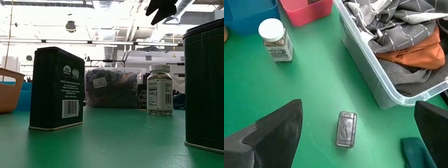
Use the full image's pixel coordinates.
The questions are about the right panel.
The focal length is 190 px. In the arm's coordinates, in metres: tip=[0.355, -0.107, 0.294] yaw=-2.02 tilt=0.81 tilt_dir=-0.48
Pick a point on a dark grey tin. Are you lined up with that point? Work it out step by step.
Dark grey tin: pixel (346, 129)
Going straight down, the gripper lands at: (343, 143)
Offset right in the image ≈ 0.003 m
Offset up in the image ≈ 0.023 m
Image right, in the arm's axes = (cos(yaw), sin(yaw)) = (cos(-2.02), sin(-2.02)) = (-0.434, -0.901)
Image up, in the arm's axes = (-sin(yaw), cos(yaw)) = (0.901, -0.434)
Move = offset right × image right + offset up × image up = 0.003 × (-0.434, -0.901) + 0.023 × (0.901, -0.434) = (0.019, -0.013) m
Goal = tip + move = (0.355, -0.107) + (0.019, -0.013) = (0.374, -0.120) m
Length of the move = √(0.019² + (-0.013)²) = 0.023 m
Lined up (within 0.02 m)? 0.023 ≥ 0.02, so no
